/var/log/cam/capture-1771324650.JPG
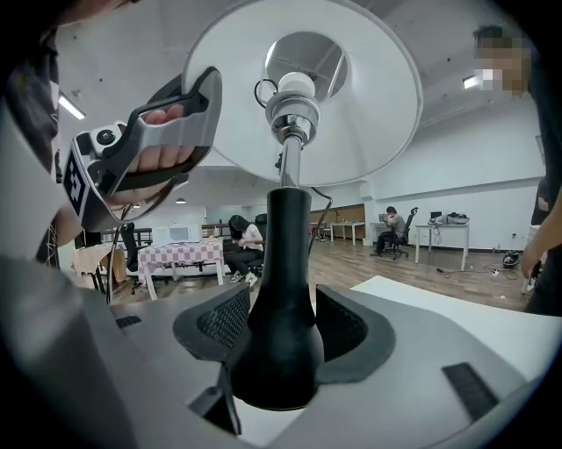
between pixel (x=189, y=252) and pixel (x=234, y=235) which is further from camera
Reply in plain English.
I'd go with pixel (x=234, y=235).
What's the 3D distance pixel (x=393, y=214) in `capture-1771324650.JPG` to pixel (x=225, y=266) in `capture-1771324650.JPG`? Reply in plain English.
roughly 12.5 feet
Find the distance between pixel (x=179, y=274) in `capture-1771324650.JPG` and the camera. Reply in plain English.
I'd estimate 6.7 feet.
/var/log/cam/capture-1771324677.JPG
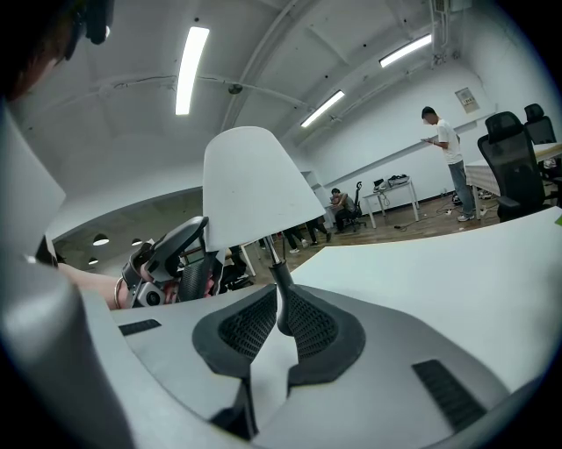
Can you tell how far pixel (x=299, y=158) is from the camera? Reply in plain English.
14.5 feet.
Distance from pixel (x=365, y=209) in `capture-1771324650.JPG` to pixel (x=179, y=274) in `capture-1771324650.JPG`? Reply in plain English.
Straight line: 17.9 feet.
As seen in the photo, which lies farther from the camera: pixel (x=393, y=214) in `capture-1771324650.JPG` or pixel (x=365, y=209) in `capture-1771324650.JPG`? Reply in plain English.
Pixel (x=365, y=209) in `capture-1771324650.JPG` is more distant.
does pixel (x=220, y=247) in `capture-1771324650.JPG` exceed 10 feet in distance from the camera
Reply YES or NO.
NO
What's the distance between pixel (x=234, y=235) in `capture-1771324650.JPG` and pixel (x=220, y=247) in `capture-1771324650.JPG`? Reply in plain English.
approx 1.7 feet
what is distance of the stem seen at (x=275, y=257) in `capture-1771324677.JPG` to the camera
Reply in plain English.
0.8 feet, roughly.
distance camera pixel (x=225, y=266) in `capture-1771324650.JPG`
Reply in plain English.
7.9 feet or so.
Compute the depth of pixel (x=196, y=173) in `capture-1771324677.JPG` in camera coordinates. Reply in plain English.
Pixel (x=196, y=173) in `capture-1771324677.JPG` sits about 8.2 feet away.
